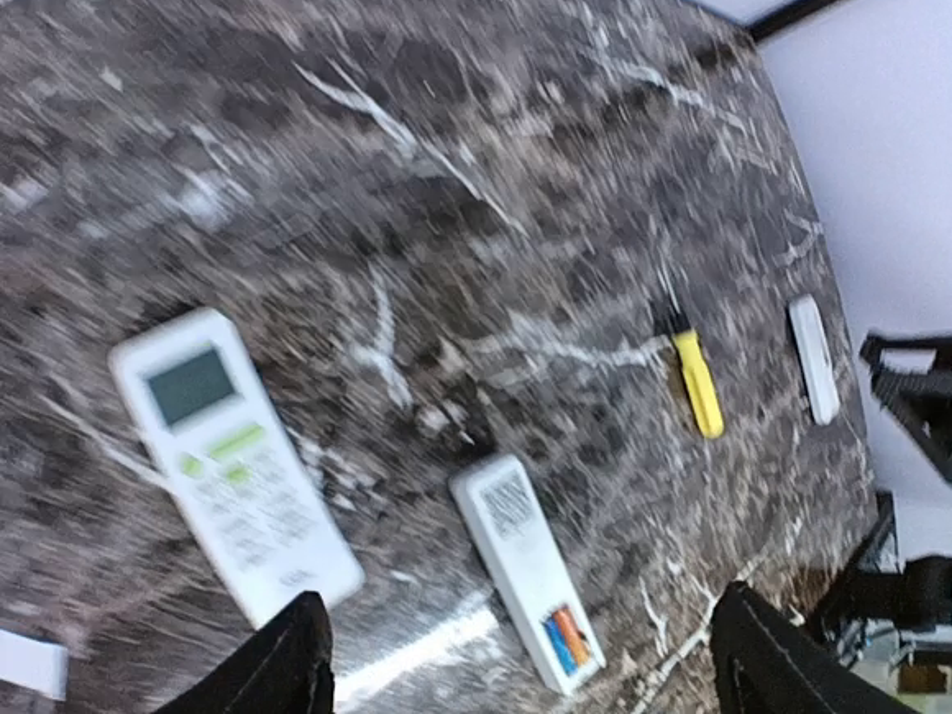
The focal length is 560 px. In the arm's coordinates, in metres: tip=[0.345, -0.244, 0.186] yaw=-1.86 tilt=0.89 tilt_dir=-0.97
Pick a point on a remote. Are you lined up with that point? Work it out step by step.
Remote: at (253, 509)
Where the gripper would land, going straight down: (289, 521)
Offset right in the picture ≈ -0.016 m
Offset up in the picture ≈ 0.005 m
Picture right, in the arm's axes = (cos(yaw), sin(yaw)) = (cos(-1.86), sin(-1.86)) = (-0.285, -0.958)
Picture up, in the arm's axes = (-sin(yaw), cos(yaw)) = (0.958, -0.285)
Move = offset right · picture right + offset up · picture up = -0.016 · (-0.285, -0.958) + 0.005 · (0.958, -0.285) = (0.009, 0.014) m
Target = tip + move = (0.345, -0.244) + (0.009, 0.014) = (0.354, -0.230) m
Distance to move = √(0.009² + 0.014²) = 0.017 m
Lined up (within 0.02 m)? 0.017 < 0.02, so yes
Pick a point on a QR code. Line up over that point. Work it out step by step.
QR code: at (509, 504)
Where the gripper would land, going straight down: (289, 521)
Offset right in the picture ≈ 0.112 m
Offset up in the picture ≈ 0.004 m
Picture right, in the arm's axes = (cos(yaw), sin(yaw)) = (cos(-1.86), sin(-1.86)) = (-0.285, -0.958)
Picture up, in the arm's axes = (-sin(yaw), cos(yaw)) = (0.958, -0.285)
Move = offset right · picture right + offset up · picture up = 0.112 · (-0.285, -0.958) + 0.004 · (0.958, -0.285) = (-0.028, -0.108) m
Target = tip + move = (0.345, -0.244) + (-0.028, -0.108) = (0.317, -0.352) m
Distance to move = √((-0.028)² + (-0.108)²) = 0.112 m
Lined up already (within 0.02 m)? 0.112 ≥ 0.02, so no
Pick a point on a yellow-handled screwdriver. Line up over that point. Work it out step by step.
Yellow-handled screwdriver: at (698, 378)
Where the gripper would land, going straight down: (289, 521)
Offset right in the picture ≈ 0.291 m
Offset up in the picture ≈ 0.080 m
Picture right, in the arm's axes = (cos(yaw), sin(yaw)) = (cos(-1.86), sin(-1.86)) = (-0.285, -0.958)
Picture up, in the arm's axes = (-sin(yaw), cos(yaw)) = (0.958, -0.285)
Move = offset right · picture right + offset up · picture up = 0.291 · (-0.285, -0.958) + 0.080 · (0.958, -0.285) = (-0.006, -0.302) m
Target = tip + move = (0.345, -0.244) + (-0.006, -0.302) = (0.339, -0.546) m
Distance to move = √((-0.006)² + (-0.302)²) = 0.302 m
Lined up already (within 0.02 m)? 0.302 ≥ 0.02, so no
